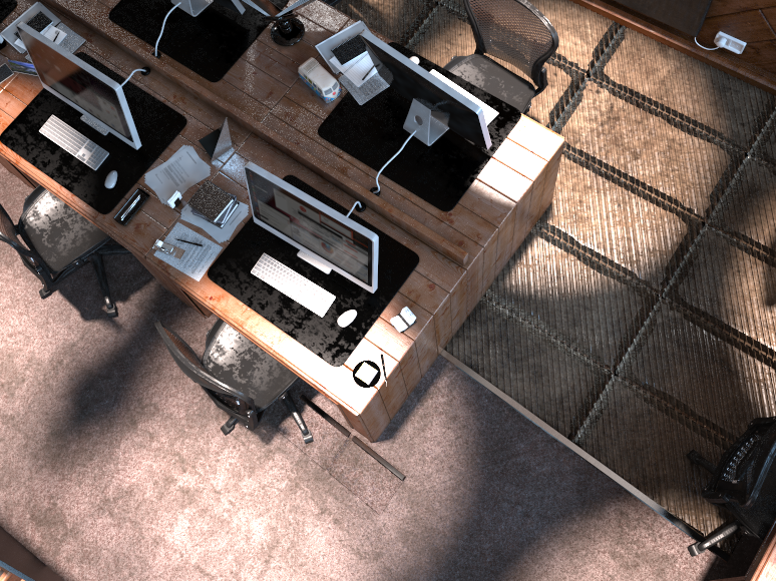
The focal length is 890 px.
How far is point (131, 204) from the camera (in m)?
4.59
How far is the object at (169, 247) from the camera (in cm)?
447.2
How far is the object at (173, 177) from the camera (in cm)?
466.0
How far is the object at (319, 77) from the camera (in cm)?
472.5
